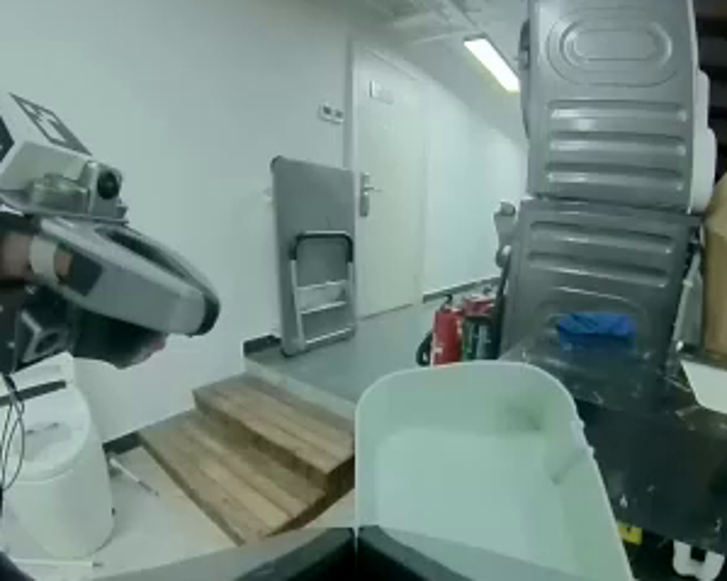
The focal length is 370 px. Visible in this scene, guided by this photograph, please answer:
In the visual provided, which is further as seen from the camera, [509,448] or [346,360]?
[346,360]

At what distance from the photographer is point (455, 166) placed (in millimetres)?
3899

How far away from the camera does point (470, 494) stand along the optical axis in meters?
0.116

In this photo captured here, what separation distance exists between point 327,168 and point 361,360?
119.3cm

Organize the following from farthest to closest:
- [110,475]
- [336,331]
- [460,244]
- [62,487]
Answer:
[460,244] > [336,331] > [110,475] > [62,487]

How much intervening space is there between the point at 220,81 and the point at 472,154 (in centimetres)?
313.1

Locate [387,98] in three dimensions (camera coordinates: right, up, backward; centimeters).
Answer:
(19.5, 157.4, -289.8)

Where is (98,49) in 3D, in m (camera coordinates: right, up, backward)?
(-1.181, 1.134, -1.344)

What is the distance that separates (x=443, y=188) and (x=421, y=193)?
436 mm

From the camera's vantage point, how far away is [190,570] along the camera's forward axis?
65 mm

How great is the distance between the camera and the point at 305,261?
7.045ft

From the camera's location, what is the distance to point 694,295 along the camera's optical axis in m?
0.862

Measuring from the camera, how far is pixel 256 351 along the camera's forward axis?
85.41 inches

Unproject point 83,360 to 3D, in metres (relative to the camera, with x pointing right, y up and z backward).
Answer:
(-1.268, -0.282, -1.409)

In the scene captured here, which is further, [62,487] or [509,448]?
[62,487]

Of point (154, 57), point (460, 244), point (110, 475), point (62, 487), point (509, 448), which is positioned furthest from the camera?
point (460, 244)

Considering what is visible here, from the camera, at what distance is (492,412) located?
0.131 meters

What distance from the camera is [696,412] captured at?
1.141ft

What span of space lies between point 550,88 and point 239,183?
5.200 ft

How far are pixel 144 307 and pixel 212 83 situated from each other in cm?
208.6

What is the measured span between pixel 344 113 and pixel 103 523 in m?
2.716

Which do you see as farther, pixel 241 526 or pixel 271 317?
pixel 271 317

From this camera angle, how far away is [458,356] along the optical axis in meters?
1.560
